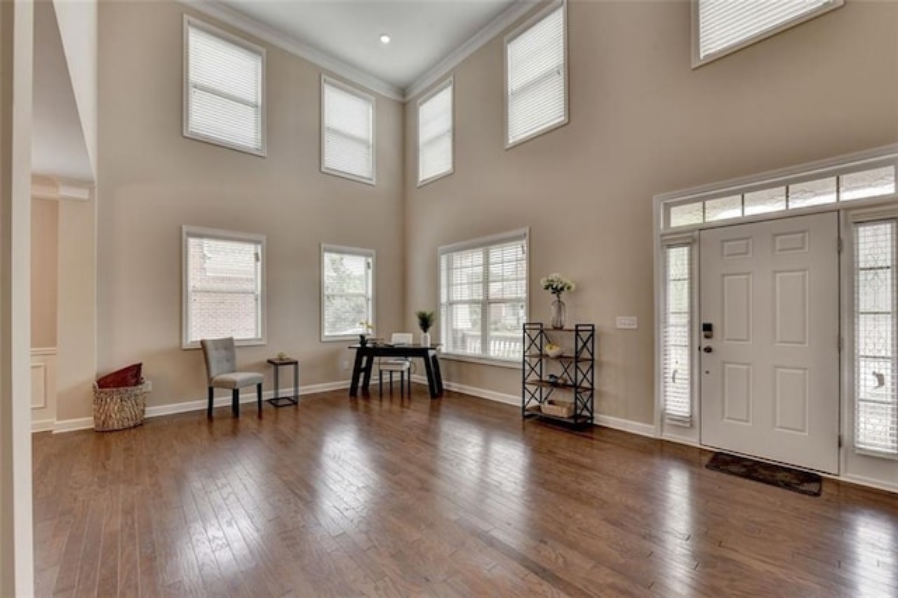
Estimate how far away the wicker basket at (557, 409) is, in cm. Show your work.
Edges: (540, 404), (574, 411)
Real size ≈ 38.5 cm
Size in the image = √((574 - 540)² + (411 - 404)²) = 35 px
Focal length ≈ 410 px
Depth = focal length × real size / size in the image = 410 × 38.5 / 35 = 451.0 cm
